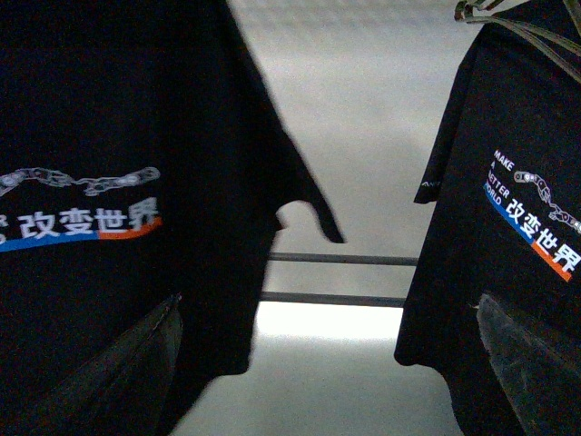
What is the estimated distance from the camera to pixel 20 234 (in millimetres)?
337

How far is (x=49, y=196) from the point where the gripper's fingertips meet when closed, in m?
0.344

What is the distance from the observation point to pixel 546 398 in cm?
7.7

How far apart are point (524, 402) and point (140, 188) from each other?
1.189ft

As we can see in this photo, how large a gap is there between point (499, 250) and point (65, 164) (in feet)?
2.057

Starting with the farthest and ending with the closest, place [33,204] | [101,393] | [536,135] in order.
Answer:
[536,135], [33,204], [101,393]

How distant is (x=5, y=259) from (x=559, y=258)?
0.648 m

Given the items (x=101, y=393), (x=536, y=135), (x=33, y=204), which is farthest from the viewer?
(x=536, y=135)

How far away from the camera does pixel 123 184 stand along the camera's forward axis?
0.362 metres

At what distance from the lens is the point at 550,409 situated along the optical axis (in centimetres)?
7.6

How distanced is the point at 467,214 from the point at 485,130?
0.156m

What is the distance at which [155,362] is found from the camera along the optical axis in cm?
8.5

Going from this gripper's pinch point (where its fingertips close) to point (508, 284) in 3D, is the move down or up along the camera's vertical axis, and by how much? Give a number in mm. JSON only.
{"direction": "down", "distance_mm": 78}

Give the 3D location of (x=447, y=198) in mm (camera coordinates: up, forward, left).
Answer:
(47, 702, -305)

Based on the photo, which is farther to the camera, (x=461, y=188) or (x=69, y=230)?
(x=461, y=188)

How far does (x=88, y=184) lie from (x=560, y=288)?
1.942ft

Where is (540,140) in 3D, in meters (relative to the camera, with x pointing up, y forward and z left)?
(0.120, 0.521, -0.364)

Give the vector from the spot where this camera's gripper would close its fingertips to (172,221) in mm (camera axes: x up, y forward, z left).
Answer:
(24, 298, 139)

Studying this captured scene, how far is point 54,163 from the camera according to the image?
0.340 m

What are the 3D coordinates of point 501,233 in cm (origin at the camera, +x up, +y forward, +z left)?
(-1.9, 59.6, -35.0)

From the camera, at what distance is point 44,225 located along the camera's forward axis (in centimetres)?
34.5

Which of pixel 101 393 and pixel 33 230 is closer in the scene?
pixel 101 393

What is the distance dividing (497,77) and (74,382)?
2.244ft

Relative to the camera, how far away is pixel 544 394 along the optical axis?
77mm

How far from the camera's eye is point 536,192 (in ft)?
1.730

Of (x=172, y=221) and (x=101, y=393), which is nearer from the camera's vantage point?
(x=101, y=393)

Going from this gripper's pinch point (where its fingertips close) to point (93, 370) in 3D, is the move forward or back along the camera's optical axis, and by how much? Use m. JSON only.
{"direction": "back", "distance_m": 0.029}
